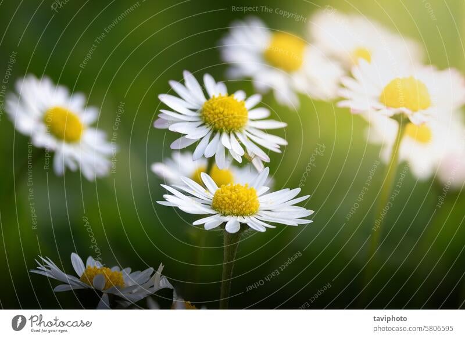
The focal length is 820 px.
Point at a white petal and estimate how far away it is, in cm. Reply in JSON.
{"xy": [193, 86], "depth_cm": 12.6}
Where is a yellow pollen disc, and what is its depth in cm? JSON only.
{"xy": [406, 94], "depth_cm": 12.8}
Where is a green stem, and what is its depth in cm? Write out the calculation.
Location: (385, 198)
Edges: (362, 297), (402, 114)
Span in the image = √((402 − 362)² + (297 − 114)²) = 187 px
Real span ≈ 3.2 cm
Depth = focal length × real span ÷ span in the image = 820 × 3.2 ÷ 187 = 14.0 cm
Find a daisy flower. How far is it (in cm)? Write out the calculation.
Location: (238, 204)
Edges: (163, 197), (312, 211)
Span in the image = √((312 − 163)² + (211 − 197)²) = 150 px
Real span ≈ 2.1 cm
Depth = focal length × real span ÷ span in the image = 820 × 2.1 ÷ 150 = 11.5 cm
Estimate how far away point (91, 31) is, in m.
0.14
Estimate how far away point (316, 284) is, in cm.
13.8
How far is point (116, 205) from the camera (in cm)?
13.8
